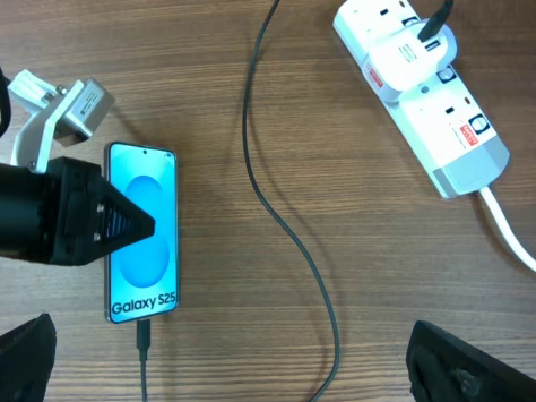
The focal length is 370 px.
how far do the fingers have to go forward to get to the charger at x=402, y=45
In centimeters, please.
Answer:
25.1
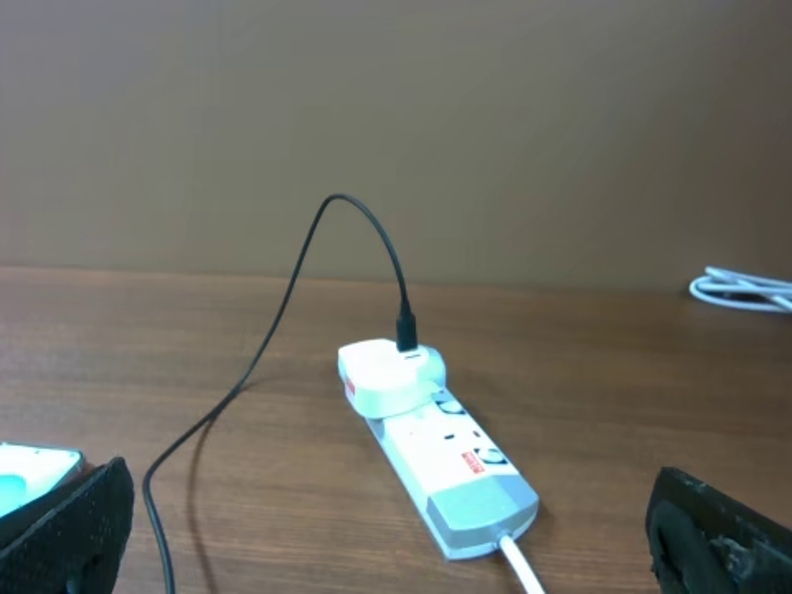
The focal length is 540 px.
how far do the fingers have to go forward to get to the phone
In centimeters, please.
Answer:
18.9
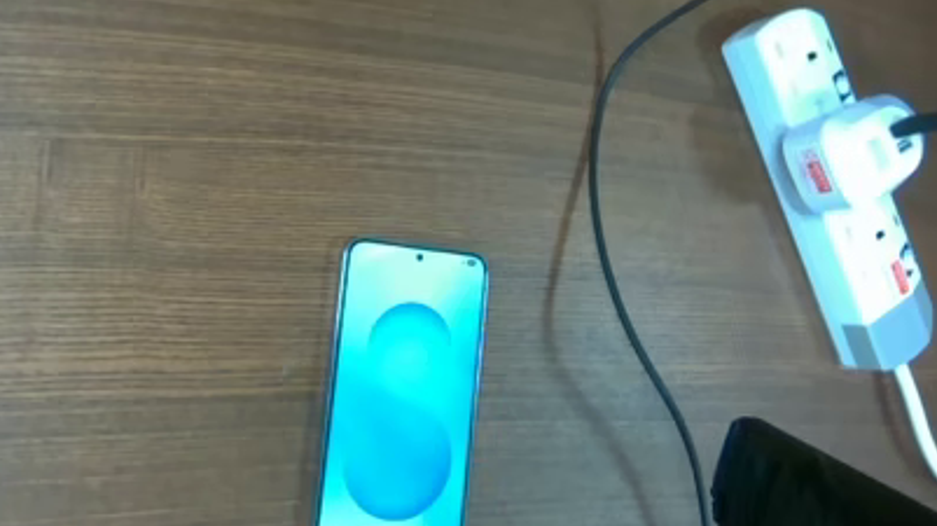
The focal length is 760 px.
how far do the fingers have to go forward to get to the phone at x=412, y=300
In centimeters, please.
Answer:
21.5
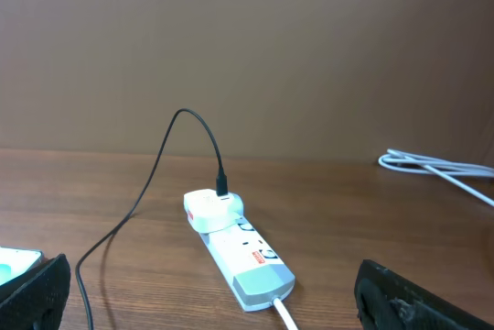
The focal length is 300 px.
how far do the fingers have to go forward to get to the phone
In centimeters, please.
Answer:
18.8
